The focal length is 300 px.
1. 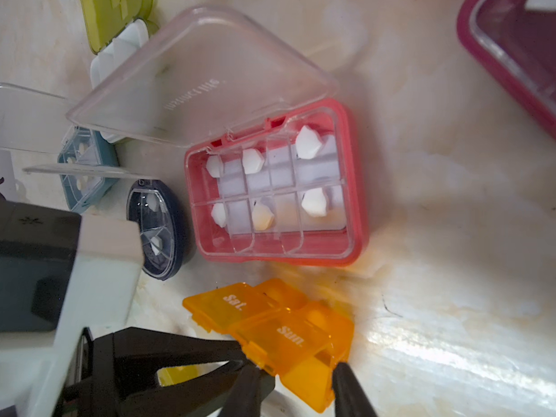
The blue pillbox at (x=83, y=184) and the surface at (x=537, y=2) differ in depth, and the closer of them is the surface at (x=537, y=2).
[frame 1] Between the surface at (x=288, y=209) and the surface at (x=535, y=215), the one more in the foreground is the surface at (x=535, y=215).
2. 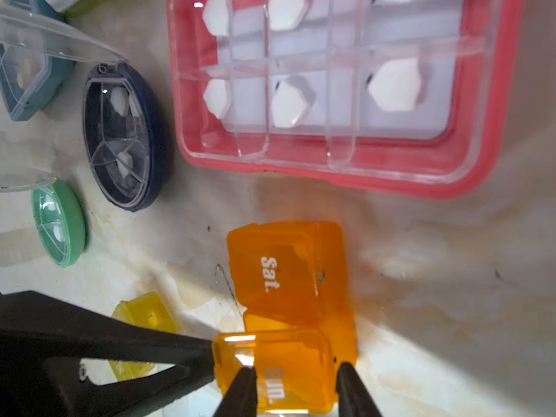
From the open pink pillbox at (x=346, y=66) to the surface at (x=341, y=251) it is 59 millimeters.
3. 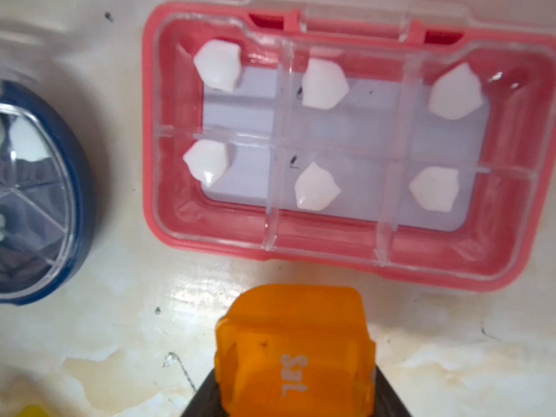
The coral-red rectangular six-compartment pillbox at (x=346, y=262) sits 94 millimeters from the camera.
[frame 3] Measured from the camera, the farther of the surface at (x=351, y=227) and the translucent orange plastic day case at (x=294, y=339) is the surface at (x=351, y=227).
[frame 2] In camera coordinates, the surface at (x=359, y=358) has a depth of 119 millimeters.
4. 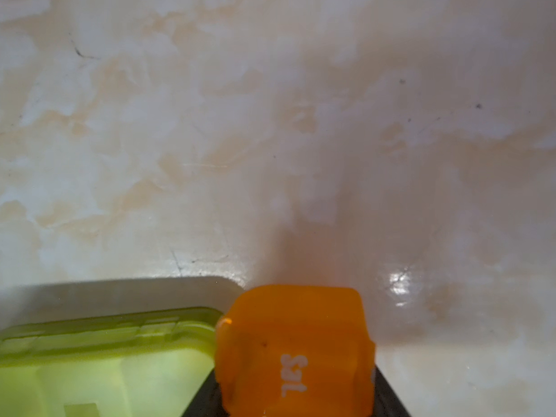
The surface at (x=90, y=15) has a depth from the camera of 101 millimeters.
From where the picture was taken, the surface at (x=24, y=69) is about 108 millimeters away.
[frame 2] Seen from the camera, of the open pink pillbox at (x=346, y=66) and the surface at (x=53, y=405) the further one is the surface at (x=53, y=405).
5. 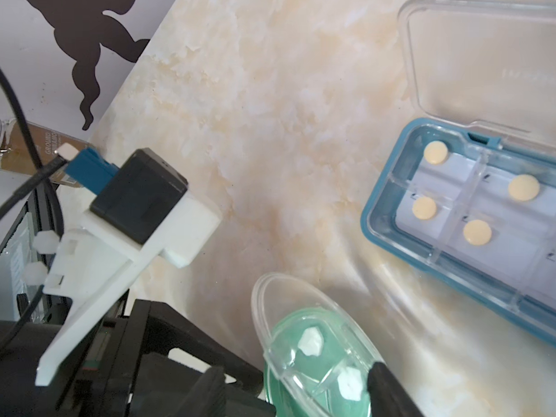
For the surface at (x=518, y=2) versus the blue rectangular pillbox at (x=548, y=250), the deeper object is the surface at (x=518, y=2).
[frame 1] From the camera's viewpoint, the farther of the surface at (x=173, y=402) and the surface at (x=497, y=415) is the surface at (x=173, y=402).
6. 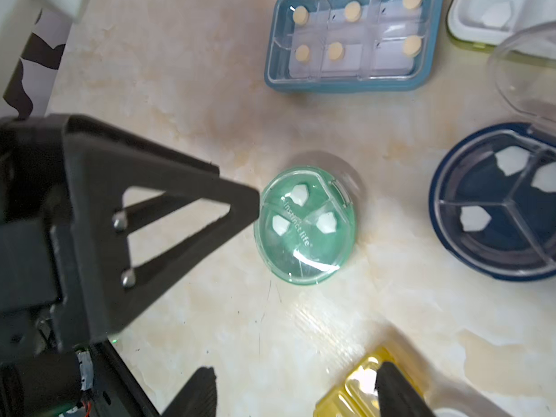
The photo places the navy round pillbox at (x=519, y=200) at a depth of 149 millimeters.
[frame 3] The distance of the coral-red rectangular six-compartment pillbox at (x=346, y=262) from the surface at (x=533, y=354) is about 83 millimeters.
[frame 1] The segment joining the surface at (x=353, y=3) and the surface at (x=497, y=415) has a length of 168 millimeters.
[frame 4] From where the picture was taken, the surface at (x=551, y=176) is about 95 millimeters away.
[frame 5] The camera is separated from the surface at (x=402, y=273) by 158 millimeters.
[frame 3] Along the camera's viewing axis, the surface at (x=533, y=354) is 107 millimeters out.
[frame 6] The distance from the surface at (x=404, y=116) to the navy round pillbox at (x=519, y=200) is 79 millimeters.
